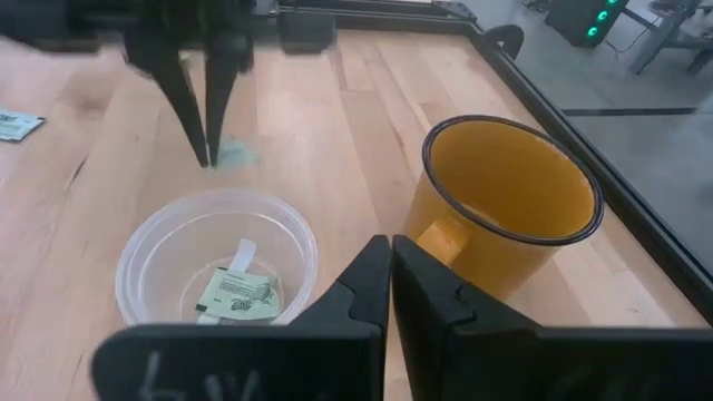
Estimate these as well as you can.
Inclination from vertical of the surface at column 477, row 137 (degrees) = 20
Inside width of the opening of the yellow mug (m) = 0.10
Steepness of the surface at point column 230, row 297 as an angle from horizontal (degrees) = 3
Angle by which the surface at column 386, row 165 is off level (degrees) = 0
